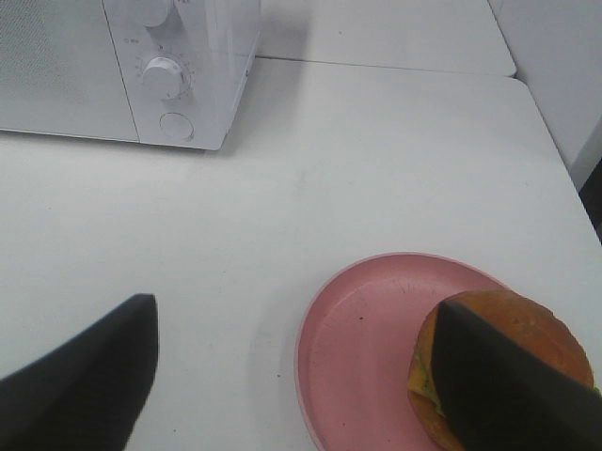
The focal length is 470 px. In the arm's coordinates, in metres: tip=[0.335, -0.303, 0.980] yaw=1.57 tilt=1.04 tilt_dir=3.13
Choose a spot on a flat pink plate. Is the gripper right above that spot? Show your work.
Flat pink plate: pixel (368, 339)
Where the gripper would land: below the image
Offset right in the image ≈ 0.068 m
Offset up in the image ≈ 0.104 m
Image right, in the arm's axes = (cos(yaw), sin(yaw)) = (cos(1.57), sin(1.57)) = (0.001, 1.000)
Image up, in the arm's axes = (-sin(yaw), cos(yaw)) = (-1.000, 0.001)
Move = offset right × image right + offset up × image up = 0.068 × (0.001, 1.000) + 0.104 × (-1.000, 0.001) = (-0.104, 0.068) m
Target = tip + move = (0.335, -0.303) + (-0.104, 0.068) = (0.231, -0.235) m
Distance to move = √((-0.104)² + 0.068²) = 0.124 m
Lined up (within 0.02 m)? 0.124 ≥ 0.02, so no
